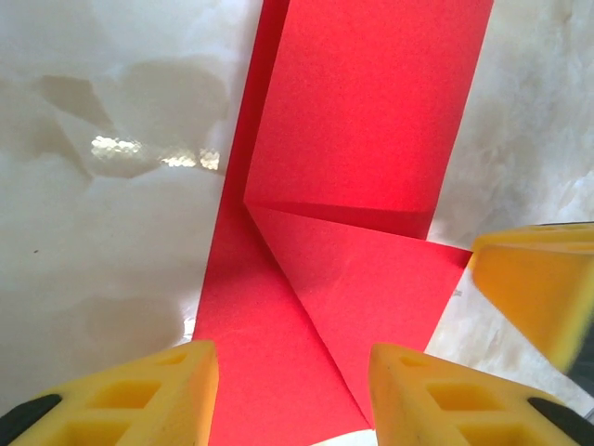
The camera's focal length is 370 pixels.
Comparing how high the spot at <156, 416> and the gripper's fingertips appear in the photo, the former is lower.
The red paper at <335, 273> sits 5 in from the camera.
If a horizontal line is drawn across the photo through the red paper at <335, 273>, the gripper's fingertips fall below it.
